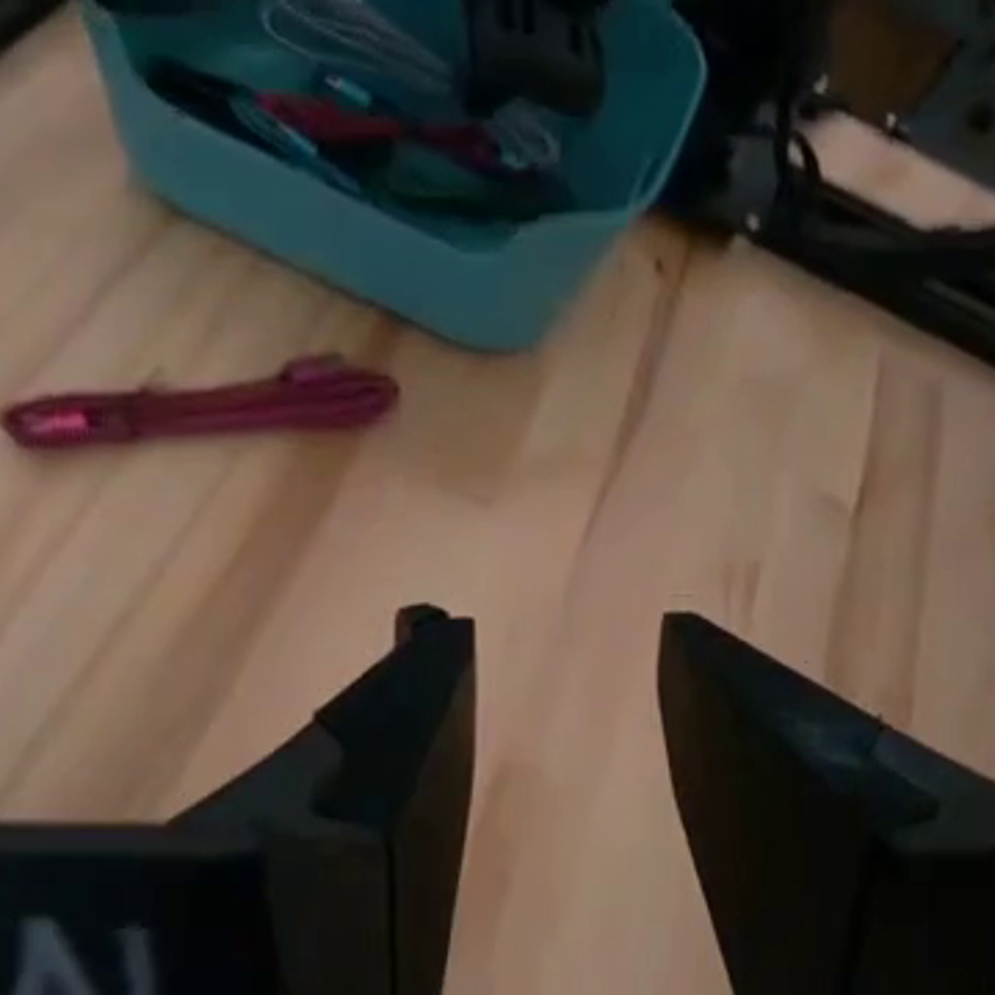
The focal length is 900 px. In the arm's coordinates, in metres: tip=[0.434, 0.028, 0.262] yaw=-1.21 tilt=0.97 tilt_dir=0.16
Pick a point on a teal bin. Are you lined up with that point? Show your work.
Teal bin: at (479, 280)
Where the gripper would land, going straight down: (328, 956)
Gap right in the picture ≈ 0.029 m
Gap up in the picture ≈ 0.267 m
Picture right, in the arm's axes = (cos(yaw), sin(yaw)) = (cos(-1.21), sin(-1.21)) = (0.353, -0.936)
Picture up, in the arm's axes = (-sin(yaw), cos(yaw)) = (0.936, 0.353)
Move = gap right × picture right + gap up × picture up = 0.029 × (0.353, -0.936) + 0.267 × (0.936, 0.353) = (0.260, 0.067) m
Goal = tip + move = (0.434, 0.028) + (0.260, 0.067) = (0.694, 0.095) m
Length of the move = √(0.260² + 0.067²) = 0.268 m
Lined up (within 0.02 m)? 0.268 ≥ 0.02, so no
